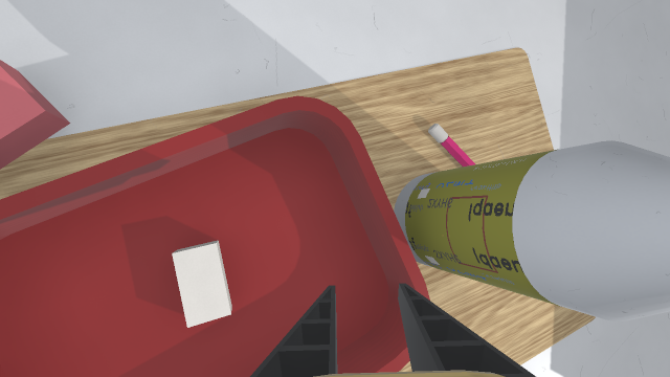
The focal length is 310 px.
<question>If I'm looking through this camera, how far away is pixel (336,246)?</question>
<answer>It's about 7.2in away.</answer>
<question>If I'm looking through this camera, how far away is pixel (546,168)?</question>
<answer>It's about 4.3in away.</answer>
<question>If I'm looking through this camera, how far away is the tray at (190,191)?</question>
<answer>It's about 6.3in away.</answer>
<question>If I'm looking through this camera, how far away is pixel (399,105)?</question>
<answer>It's about 8.0in away.</answer>
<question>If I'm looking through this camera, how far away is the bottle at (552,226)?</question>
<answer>It's about 3.8in away.</answer>
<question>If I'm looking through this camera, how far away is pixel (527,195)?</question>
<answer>It's about 4.3in away.</answer>
